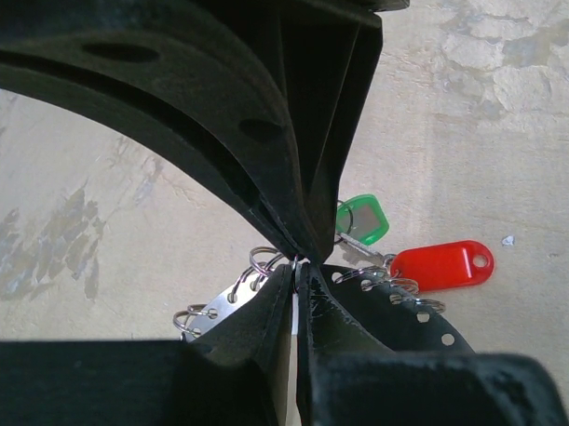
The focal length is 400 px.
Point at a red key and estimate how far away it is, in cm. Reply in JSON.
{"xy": [452, 265], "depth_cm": 19.2}
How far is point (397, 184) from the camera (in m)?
0.23
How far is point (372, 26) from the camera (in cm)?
10.7
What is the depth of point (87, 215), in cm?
32.6
